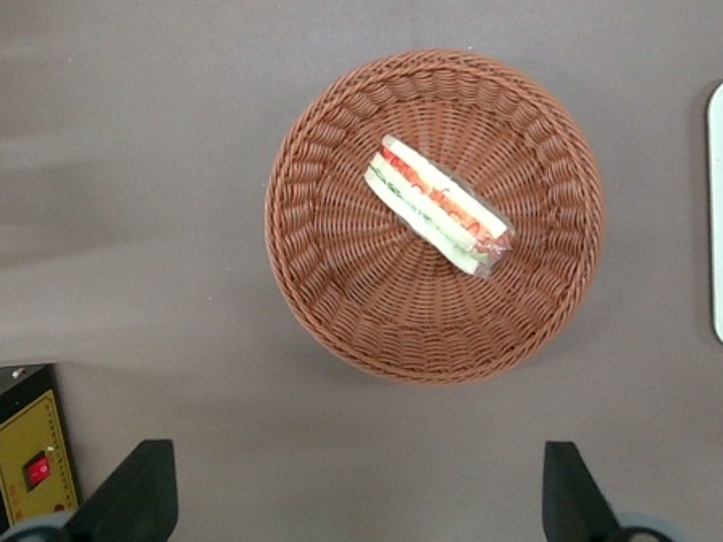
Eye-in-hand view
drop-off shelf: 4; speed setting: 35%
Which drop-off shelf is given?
The drop-off shelf is 4.

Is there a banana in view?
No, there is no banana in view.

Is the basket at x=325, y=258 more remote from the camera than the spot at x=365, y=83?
yes

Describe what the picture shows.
A wrapped sandwich lies in a round brown woven basket on a grey surface, with two dark gripper fingers at the bottom edge, part of a yellow and black device at the lower left and the edge of a white object at the right.

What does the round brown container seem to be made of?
Woven wicker or rattan

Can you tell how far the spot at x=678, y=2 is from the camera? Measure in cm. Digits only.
52.6

